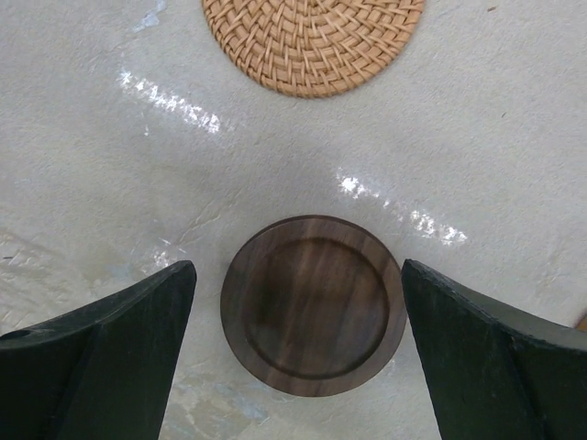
(1) The dark brown coaster at (314,305) — depth? Answer in a sentence.
Solution: The range from the camera to the dark brown coaster at (314,305) is 6.8 inches.
(2) The point at (303,421) and the point at (270,23): which is further from the camera? Answer in a sentence.
Solution: Of the point at (303,421) and the point at (270,23), the more remote from the camera is the point at (303,421).
(3) Is the point at (507,398) more distant from the camera than 4 inches?
Solution: nope
(4) Q: distance between the point at (507,398) and the point at (370,360)? Answer in a sentence.
Solution: The distance of the point at (507,398) from the point at (370,360) is about 4.2 inches.
